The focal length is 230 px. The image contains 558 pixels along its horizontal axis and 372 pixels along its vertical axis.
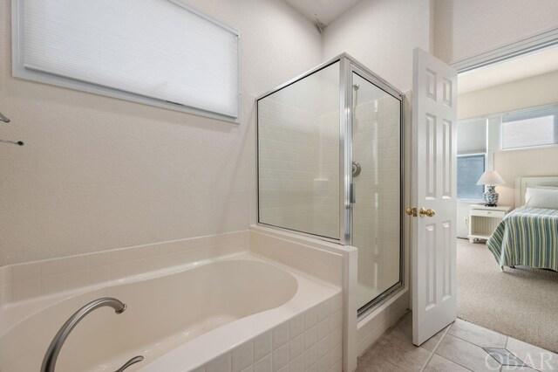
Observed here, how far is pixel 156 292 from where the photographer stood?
4.73ft

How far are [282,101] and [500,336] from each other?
7.91 feet

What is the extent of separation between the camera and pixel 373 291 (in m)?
1.76

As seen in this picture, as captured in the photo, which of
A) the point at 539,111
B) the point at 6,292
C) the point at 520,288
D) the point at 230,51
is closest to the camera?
the point at 6,292

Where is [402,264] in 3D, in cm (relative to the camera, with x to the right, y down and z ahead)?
(110, 70, 204)

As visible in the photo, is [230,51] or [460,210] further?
[460,210]

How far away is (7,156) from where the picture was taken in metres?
1.12

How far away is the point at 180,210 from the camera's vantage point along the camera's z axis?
164 cm

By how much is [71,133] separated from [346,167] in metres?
1.59

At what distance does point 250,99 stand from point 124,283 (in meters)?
1.63

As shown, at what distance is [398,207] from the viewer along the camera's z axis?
2061 millimetres

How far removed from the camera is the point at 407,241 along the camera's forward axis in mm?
2031

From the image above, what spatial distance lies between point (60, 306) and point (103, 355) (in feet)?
1.13

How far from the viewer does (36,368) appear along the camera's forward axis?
100cm

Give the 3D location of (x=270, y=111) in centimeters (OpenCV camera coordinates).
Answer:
(-8, -68, 208)

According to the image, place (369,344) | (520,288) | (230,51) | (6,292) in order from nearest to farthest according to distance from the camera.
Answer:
1. (6,292)
2. (369,344)
3. (230,51)
4. (520,288)

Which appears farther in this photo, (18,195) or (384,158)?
(384,158)

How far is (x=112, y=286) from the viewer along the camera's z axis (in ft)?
4.30

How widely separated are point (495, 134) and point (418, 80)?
4092 mm

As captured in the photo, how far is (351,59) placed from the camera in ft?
4.76

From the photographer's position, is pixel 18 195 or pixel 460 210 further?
pixel 460 210

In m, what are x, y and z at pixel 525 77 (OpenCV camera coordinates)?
(4.18, -1.84, 3.88)

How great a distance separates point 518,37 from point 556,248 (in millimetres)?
2348
